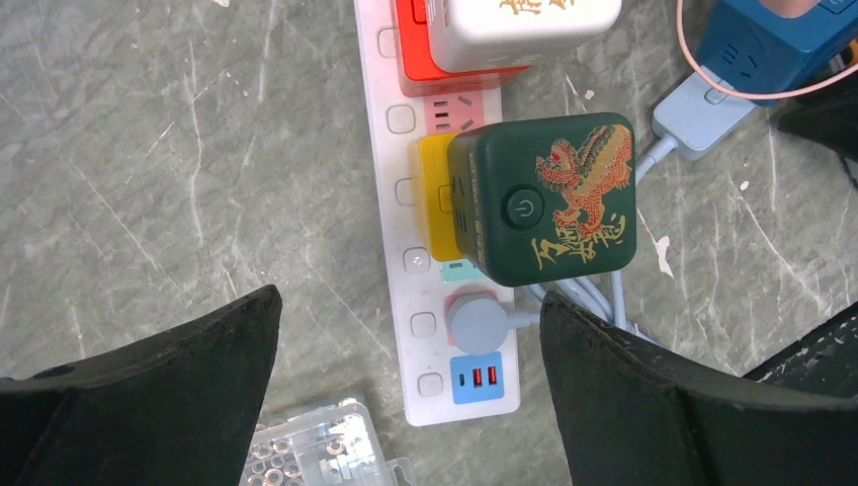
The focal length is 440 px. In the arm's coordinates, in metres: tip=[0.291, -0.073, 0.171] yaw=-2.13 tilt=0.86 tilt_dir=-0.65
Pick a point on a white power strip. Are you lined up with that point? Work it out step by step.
White power strip: at (421, 294)
Going straight down, the gripper lands at: (398, 267)
Offset right in the image ≈ 0.014 m
Offset up in the image ≈ -0.016 m
Image right, in the arm's axes = (cos(yaw), sin(yaw)) = (cos(-2.13), sin(-2.13)) = (-0.531, -0.848)
Image up, in the arm's axes = (-sin(yaw), cos(yaw)) = (0.848, -0.531)
Move = offset right * image right + offset up * image up = 0.014 * (-0.531, -0.848) + (-0.016) * (0.848, -0.531) = (-0.021, -0.003) m
Goal = tip + move = (0.291, -0.073) + (-0.021, -0.003) = (0.270, -0.076) m
Distance to move = sqrt((-0.021)^2 + (-0.003)^2) = 0.021 m
Lined up (within 0.02 m)? 0.021 >= 0.02, so no
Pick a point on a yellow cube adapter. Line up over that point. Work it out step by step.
Yellow cube adapter: at (427, 151)
Going straight down, the gripper lands at: (398, 267)
Offset right in the image ≈ 0.010 m
Offset up in the image ≈ 0.059 m
Image right, in the arm's axes = (cos(yaw), sin(yaw)) = (cos(-2.13), sin(-2.13)) = (-0.531, -0.848)
Image up, in the arm's axes = (-sin(yaw), cos(yaw)) = (0.848, -0.531)
Move = offset right * image right + offset up * image up = 0.010 * (-0.531, -0.848) + 0.059 * (0.848, -0.531) = (0.045, -0.040) m
Goal = tip + move = (0.291, -0.073) + (0.045, -0.040) = (0.336, -0.113) m
Distance to move = sqrt(0.045^2 + (-0.040)^2) = 0.060 m
Already lined up (within 0.02 m)? 0.060 >= 0.02, so no
